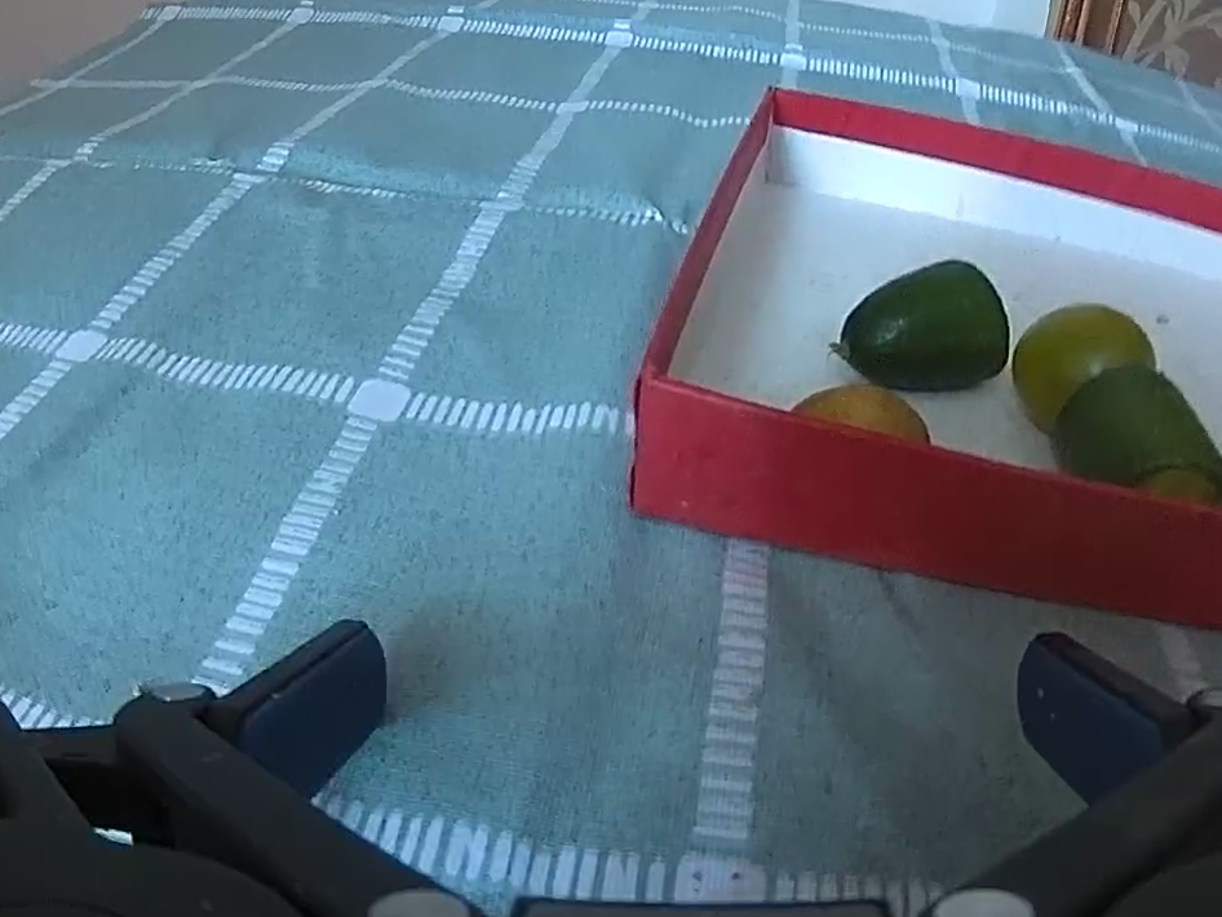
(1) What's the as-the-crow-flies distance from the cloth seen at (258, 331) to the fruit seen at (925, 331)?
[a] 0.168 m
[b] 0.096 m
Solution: a
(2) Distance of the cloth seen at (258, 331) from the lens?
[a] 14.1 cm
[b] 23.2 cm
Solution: b
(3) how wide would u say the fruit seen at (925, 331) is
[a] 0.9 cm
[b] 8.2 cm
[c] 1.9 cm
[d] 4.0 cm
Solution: d
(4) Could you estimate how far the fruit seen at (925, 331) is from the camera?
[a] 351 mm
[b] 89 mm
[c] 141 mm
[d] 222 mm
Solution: d
